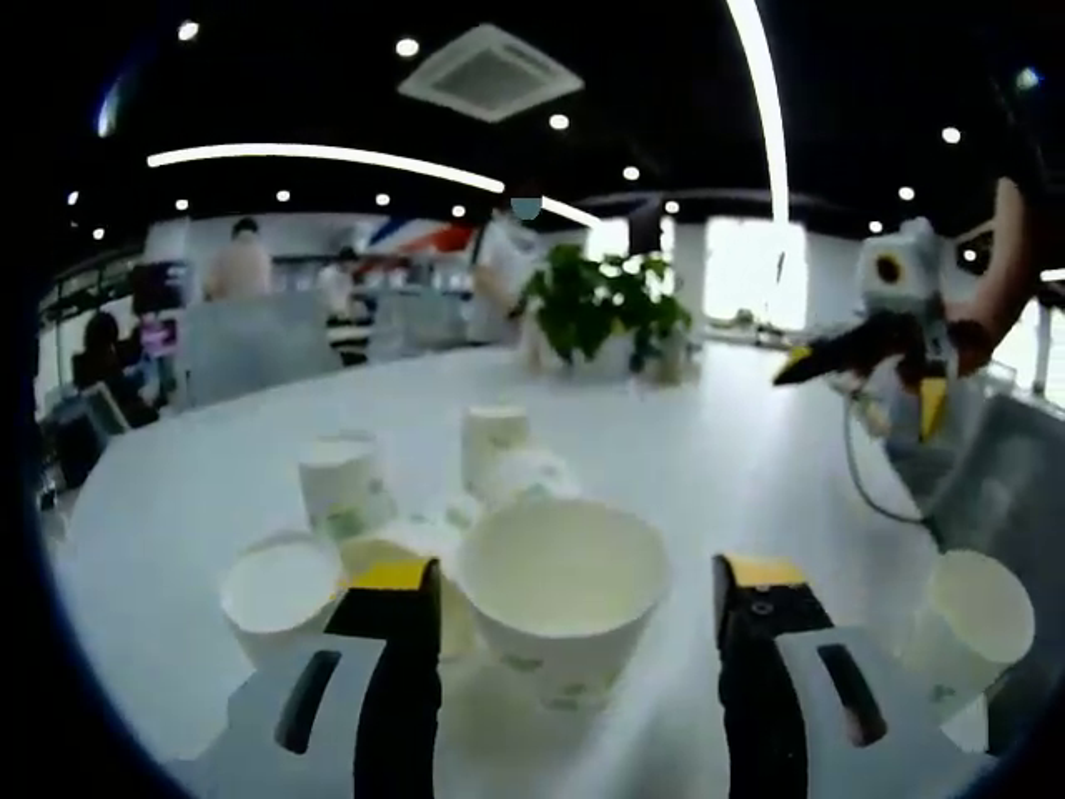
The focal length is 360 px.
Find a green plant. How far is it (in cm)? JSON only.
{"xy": [583, 298], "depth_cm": 68.1}
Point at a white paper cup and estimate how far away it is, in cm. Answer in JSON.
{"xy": [563, 578], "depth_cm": 10.4}
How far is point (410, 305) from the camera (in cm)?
225.2
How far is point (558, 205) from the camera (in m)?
4.899
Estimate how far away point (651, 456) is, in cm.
38.8
